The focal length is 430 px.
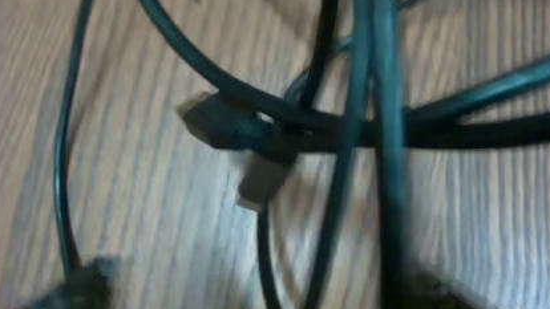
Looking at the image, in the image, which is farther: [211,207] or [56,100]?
[56,100]

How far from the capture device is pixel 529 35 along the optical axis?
0.597 feet

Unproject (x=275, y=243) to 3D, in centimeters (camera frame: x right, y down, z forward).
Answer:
(0.0, 3.6, 17.6)

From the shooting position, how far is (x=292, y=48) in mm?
197

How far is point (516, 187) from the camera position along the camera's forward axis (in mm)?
168

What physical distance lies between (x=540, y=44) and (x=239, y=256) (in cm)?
15.3

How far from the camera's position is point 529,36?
182 mm

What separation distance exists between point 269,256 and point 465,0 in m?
0.141

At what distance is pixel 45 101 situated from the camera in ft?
0.689

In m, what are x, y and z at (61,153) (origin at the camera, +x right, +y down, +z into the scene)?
(-0.100, -0.001, 0.200)

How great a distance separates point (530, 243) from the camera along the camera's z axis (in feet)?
0.532

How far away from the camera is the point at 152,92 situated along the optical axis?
20.2 cm

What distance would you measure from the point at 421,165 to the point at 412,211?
0.063ft

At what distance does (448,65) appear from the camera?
7.23 inches

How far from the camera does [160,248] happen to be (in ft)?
0.599

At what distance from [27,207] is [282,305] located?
0.125 meters

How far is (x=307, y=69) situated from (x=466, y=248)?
0.319 feet

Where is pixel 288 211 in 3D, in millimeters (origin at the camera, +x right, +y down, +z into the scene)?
(6, 23, 178)

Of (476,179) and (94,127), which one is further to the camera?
(94,127)

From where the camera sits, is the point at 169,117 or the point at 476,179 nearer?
the point at 476,179

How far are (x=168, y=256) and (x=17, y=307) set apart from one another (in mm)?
70
